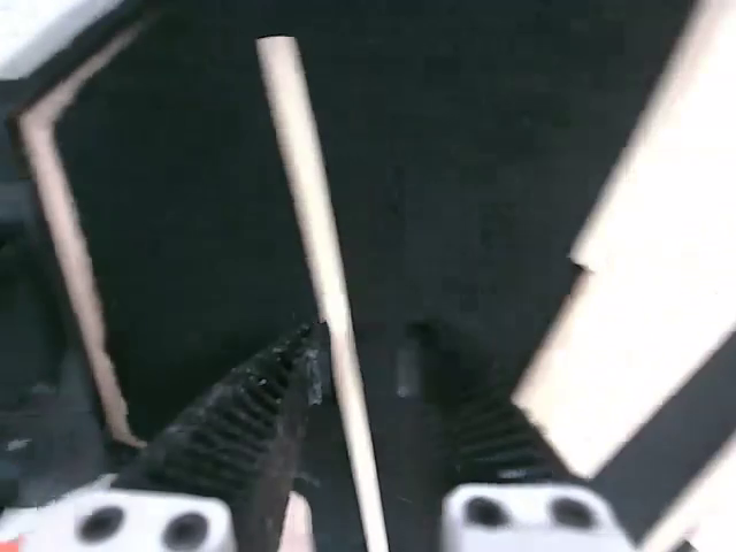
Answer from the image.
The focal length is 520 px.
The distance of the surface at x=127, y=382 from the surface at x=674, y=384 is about 17.0 cm.
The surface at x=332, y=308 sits 15.2 cm from the camera.
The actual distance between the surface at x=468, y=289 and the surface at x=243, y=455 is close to 8.4 cm.
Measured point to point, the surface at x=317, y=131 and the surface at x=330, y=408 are 8.5 cm apart.
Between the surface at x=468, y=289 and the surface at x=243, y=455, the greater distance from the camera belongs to the surface at x=468, y=289.
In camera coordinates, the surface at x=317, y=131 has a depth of 13.4 cm.
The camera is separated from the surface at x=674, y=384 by 16.4 cm.
